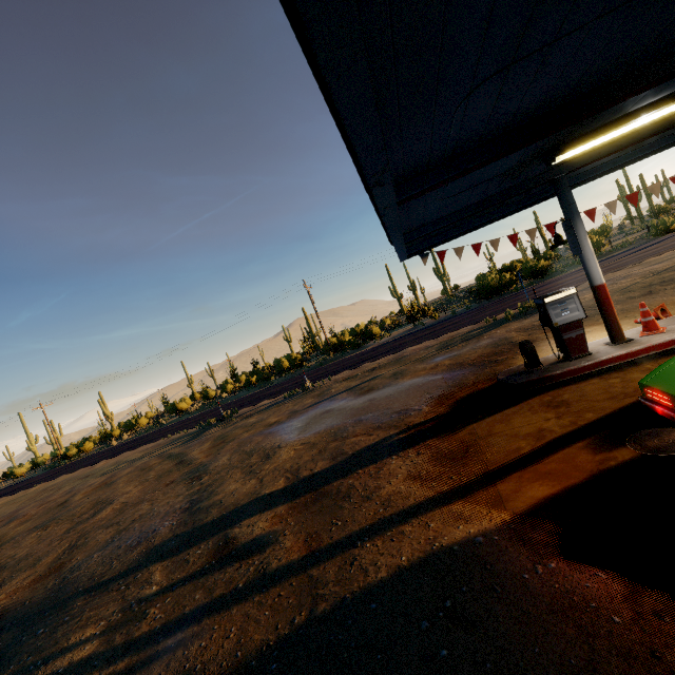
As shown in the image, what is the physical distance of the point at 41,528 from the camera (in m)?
12.8

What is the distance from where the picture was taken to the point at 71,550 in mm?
9070

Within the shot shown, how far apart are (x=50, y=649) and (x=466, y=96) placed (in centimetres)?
878

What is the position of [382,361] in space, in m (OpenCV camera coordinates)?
(2.47, 1.31, 18.56)

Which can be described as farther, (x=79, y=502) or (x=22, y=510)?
(x=22, y=510)

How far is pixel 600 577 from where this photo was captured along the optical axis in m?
2.85

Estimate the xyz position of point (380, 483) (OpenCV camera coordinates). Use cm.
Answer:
(74, 252, 582)

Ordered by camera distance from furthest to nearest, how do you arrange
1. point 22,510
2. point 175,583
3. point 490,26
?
point 22,510
point 175,583
point 490,26

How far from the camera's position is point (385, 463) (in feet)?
21.4

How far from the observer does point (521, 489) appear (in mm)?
4305

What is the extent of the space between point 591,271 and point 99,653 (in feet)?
35.1

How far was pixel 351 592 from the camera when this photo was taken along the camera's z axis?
12.1ft

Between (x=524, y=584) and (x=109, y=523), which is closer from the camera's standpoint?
(x=524, y=584)

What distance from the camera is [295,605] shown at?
3.88m

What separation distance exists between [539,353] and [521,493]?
21.1 feet

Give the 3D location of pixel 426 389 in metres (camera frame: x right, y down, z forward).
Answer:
(2.75, 1.61, 10.41)

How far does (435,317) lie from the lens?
97.2ft

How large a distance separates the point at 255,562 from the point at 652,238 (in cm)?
3299

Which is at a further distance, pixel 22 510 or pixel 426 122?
pixel 22 510

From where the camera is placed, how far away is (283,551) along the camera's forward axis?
4.98m

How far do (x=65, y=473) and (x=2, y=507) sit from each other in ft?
15.9

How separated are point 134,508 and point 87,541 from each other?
135cm

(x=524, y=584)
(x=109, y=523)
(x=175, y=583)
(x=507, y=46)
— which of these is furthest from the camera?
(x=109, y=523)
